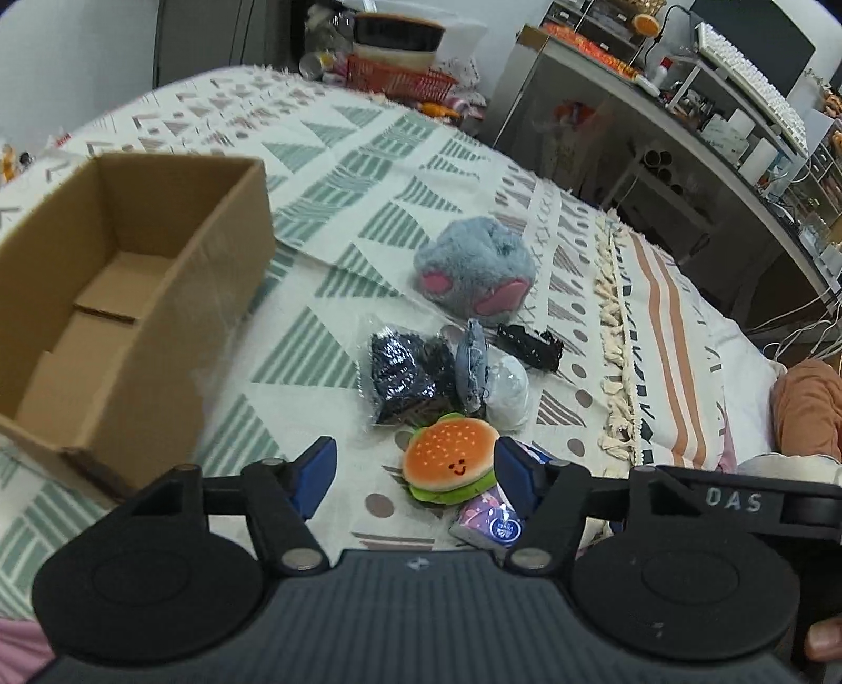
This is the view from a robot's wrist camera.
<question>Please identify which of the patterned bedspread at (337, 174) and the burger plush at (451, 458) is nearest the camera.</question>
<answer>The burger plush, I think.</answer>
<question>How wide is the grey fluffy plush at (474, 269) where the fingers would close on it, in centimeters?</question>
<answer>I'd put it at 8.6 centimeters.</answer>
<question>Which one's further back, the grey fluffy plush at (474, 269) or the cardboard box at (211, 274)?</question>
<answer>That would be the grey fluffy plush.</answer>
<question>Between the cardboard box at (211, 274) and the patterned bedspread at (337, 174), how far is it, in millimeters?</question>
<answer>Close to 267 millimeters.</answer>
